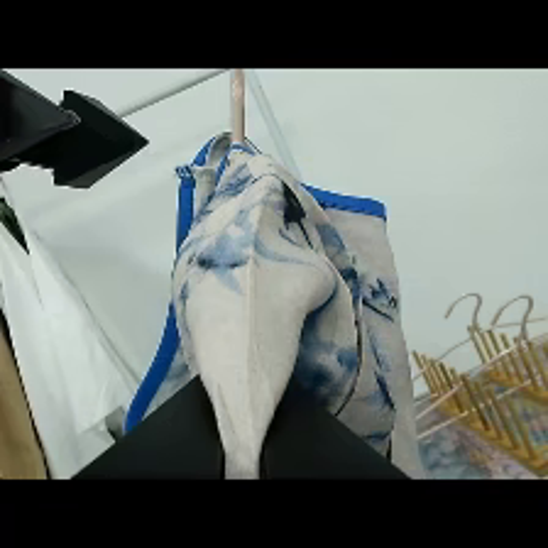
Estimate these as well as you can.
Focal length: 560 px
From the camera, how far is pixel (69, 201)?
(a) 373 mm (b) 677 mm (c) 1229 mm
c
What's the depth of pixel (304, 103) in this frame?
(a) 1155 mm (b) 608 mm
a
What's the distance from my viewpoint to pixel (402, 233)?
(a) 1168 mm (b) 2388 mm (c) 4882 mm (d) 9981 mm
a
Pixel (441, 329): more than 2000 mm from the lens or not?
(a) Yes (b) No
b
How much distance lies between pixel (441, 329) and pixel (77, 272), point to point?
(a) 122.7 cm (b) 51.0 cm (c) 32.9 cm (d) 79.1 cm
d
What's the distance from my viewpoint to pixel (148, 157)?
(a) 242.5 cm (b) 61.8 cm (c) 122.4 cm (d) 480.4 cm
c
